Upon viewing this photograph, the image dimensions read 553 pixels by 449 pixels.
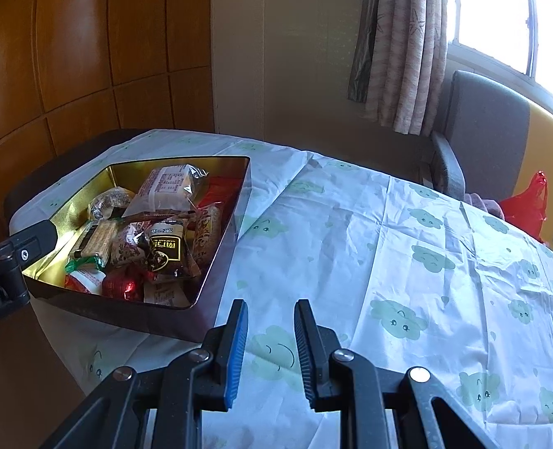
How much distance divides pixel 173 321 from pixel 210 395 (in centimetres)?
13.2

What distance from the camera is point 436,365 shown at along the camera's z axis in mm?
180

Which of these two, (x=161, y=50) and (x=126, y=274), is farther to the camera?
(x=161, y=50)

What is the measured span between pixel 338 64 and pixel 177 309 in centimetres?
141.8

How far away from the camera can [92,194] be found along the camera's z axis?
1.154 feet

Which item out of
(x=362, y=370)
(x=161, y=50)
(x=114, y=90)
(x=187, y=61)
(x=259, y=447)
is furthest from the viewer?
(x=187, y=61)

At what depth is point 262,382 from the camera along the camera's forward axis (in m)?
0.173

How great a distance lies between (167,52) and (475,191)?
174.7 cm

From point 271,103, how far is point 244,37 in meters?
0.499

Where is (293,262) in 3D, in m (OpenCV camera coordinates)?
(0.019, 0.042, 0.282)

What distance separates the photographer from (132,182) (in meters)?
0.408

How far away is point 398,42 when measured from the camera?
0.751 metres

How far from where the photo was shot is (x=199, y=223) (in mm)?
282

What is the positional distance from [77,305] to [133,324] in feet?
0.229

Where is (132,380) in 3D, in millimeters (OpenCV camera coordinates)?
(-44, 47, 57)

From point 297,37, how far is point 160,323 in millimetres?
1525

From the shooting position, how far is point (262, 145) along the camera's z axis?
558mm

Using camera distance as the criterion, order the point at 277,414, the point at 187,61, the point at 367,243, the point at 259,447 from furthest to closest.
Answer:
1. the point at 187,61
2. the point at 367,243
3. the point at 277,414
4. the point at 259,447

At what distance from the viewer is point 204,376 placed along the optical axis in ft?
0.221

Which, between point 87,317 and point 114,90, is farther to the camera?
point 114,90

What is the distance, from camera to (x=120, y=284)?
209mm

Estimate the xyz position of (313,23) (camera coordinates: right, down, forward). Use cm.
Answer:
(21.1, -111.4, 106.8)

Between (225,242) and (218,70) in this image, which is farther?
(218,70)
